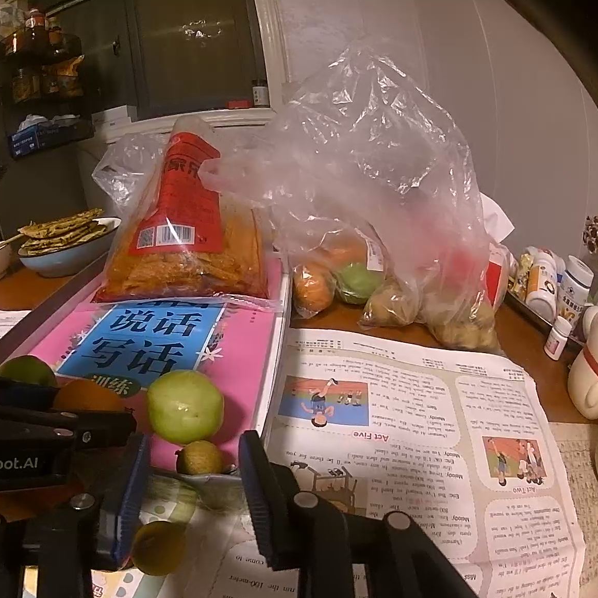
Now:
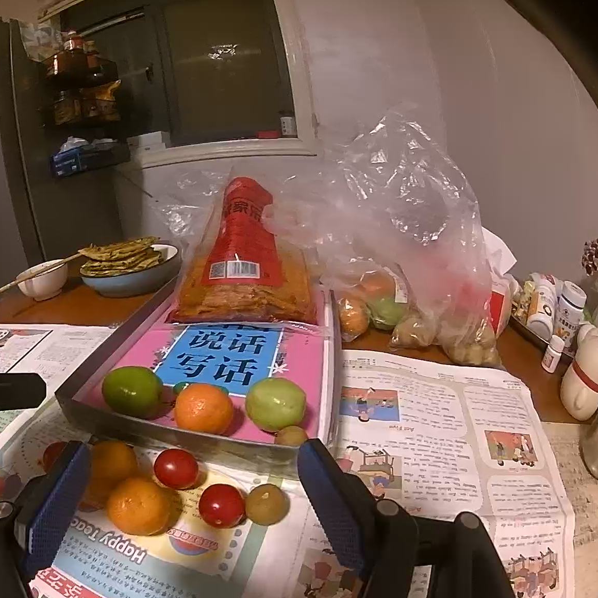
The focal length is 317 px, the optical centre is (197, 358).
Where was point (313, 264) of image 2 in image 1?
[269, 228]
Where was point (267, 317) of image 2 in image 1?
[205, 291]
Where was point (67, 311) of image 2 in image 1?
[3, 295]
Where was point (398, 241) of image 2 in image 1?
[369, 191]
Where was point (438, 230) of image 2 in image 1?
[420, 175]
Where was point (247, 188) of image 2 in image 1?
[187, 144]
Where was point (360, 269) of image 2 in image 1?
[321, 229]
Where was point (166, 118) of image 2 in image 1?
[133, 92]
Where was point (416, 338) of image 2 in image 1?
[394, 314]
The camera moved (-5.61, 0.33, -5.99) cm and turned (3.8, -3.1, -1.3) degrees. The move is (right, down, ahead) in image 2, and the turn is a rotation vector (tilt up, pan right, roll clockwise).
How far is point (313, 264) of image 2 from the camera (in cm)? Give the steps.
Match in image 1: (269, 228)
Lens distortion: too large to triangulate
Estimated depth ≈ 37.1 cm
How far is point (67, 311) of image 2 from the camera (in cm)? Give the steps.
Match in image 1: (3, 295)
Lens distortion: too large to triangulate
Estimated depth ≈ 51.0 cm
